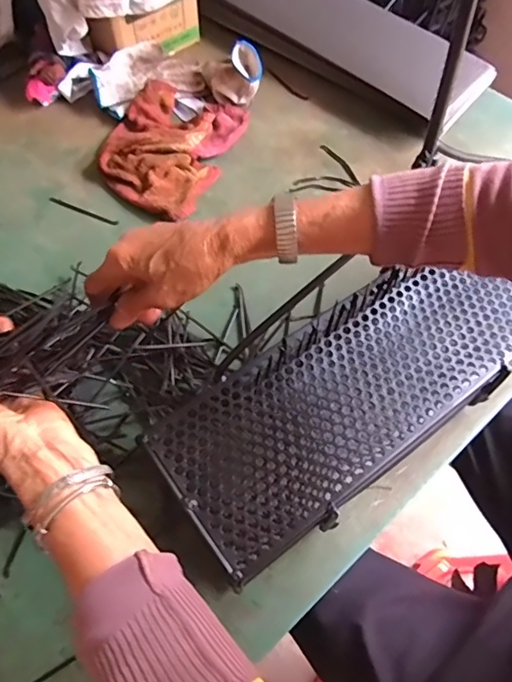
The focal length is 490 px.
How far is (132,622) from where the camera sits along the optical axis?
26.6cm

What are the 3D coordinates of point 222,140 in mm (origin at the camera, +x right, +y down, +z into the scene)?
(-50, -298, 724)

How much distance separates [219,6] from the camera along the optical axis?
848 millimetres

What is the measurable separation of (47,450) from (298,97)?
27.05 inches

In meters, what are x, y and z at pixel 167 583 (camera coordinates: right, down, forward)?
(-0.051, 0.140, 0.282)

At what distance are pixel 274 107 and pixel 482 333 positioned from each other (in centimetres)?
52.3

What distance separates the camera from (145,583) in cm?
27.7

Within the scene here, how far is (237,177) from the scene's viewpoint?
2.286ft

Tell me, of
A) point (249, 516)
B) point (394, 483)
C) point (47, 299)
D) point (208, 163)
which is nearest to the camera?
point (249, 516)

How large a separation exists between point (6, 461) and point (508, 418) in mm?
541

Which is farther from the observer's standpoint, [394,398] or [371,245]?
[394,398]

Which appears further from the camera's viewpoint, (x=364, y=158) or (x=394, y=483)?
(x=364, y=158)

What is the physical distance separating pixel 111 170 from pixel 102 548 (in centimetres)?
53.5

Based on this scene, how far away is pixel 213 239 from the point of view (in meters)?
0.350

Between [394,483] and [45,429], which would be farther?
[394,483]

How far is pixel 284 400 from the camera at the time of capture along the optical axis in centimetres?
43.7

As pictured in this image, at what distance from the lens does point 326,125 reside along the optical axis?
750 mm

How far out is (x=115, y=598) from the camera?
10.73 inches

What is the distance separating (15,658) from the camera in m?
0.406

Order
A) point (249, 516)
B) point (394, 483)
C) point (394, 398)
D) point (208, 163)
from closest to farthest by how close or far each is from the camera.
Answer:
1. point (249, 516)
2. point (394, 398)
3. point (394, 483)
4. point (208, 163)

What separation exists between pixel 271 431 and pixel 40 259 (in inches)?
15.28

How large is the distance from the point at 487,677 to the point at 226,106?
77.5 centimetres

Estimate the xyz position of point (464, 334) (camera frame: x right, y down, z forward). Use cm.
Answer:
(20.0, -0.6, 46.9)
